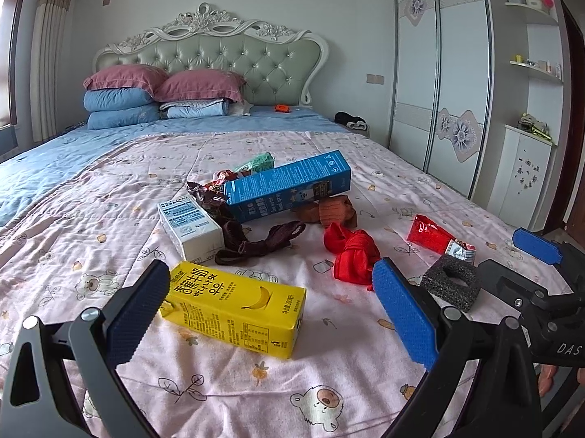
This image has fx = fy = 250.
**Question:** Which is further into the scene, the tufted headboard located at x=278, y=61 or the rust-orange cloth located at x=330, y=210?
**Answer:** Of the tufted headboard located at x=278, y=61 and the rust-orange cloth located at x=330, y=210, the more distant from the viewpoint is the tufted headboard.

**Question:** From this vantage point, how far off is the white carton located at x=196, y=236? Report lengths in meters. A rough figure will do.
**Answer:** The distance between the lens and the white carton located at x=196, y=236 is 0.27m.

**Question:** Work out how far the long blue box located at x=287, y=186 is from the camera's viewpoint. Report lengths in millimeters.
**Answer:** The distance from the camera to the long blue box located at x=287, y=186 is 334mm.

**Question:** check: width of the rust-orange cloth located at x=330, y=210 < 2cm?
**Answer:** no

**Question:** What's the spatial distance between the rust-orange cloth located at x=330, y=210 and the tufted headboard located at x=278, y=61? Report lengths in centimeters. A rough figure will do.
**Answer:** The distance separating the rust-orange cloth located at x=330, y=210 and the tufted headboard located at x=278, y=61 is roughly 193cm.

